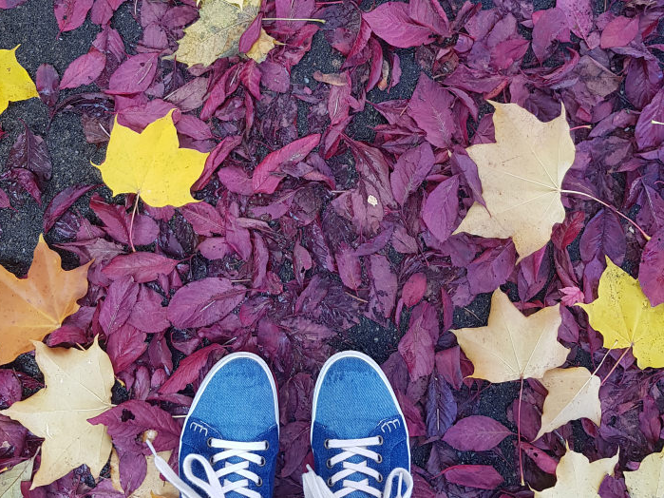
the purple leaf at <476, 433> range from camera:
61 cm
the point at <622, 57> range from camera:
60 cm
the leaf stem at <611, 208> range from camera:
60 cm
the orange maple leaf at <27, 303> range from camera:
60 cm
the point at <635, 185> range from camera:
59 cm
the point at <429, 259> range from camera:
60 cm
